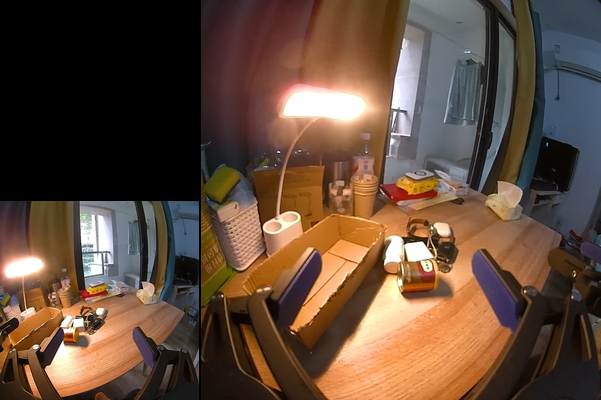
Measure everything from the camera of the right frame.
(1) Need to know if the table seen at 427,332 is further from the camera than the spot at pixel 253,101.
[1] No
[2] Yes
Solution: 1
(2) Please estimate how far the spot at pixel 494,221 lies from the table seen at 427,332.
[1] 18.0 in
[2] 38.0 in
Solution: 1
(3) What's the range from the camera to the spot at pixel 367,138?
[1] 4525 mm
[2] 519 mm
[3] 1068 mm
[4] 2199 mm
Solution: 2
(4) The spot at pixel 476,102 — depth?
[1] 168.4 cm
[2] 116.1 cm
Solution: 1
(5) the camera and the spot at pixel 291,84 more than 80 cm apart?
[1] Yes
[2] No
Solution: 2
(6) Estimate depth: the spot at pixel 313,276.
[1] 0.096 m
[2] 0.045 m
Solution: 1
